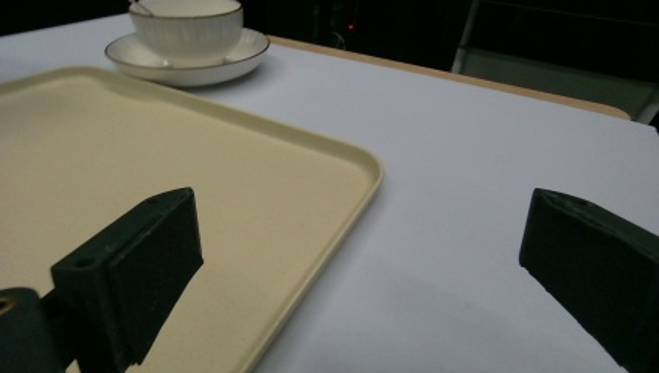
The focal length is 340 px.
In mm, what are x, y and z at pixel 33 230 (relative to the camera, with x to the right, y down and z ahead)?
(-170, 26, 193)

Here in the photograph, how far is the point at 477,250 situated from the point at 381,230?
57 millimetres

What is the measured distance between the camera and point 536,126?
1.067 feet

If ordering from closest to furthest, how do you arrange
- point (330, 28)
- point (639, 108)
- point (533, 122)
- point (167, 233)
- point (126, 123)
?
point (167, 233) → point (126, 123) → point (533, 122) → point (639, 108) → point (330, 28)

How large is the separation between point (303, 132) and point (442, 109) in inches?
6.30

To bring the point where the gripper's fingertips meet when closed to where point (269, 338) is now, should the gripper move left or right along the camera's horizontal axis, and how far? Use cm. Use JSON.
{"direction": "left", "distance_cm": 3.3}

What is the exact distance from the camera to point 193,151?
0.262m

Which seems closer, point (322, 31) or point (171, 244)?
point (171, 244)

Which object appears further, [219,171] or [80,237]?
[219,171]

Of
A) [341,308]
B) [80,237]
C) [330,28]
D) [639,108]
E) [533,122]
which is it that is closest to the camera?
[341,308]

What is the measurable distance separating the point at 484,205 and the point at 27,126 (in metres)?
0.370

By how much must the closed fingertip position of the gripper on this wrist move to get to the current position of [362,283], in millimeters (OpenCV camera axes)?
(9, 44, 63)

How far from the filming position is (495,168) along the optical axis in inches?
10.45

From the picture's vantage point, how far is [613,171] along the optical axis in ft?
0.888

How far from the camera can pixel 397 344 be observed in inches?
5.93

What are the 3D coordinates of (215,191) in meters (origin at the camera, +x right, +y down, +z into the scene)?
(-0.076, 0.004, 0.225)

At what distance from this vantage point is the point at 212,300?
0.532ft

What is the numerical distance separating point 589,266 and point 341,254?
0.129 meters

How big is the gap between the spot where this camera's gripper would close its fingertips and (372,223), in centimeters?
10.2

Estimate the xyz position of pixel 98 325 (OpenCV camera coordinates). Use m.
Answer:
(-0.040, 0.024, 0.058)

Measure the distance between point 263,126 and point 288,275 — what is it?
14.8 cm

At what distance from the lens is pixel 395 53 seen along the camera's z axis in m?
1.700

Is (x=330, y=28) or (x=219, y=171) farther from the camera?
(x=330, y=28)

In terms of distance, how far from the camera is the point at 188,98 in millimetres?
313

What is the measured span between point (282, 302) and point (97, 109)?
275 mm

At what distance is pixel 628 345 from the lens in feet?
0.216

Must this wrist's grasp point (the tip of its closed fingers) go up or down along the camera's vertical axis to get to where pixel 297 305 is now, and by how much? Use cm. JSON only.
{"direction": "down", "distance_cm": 5.1}
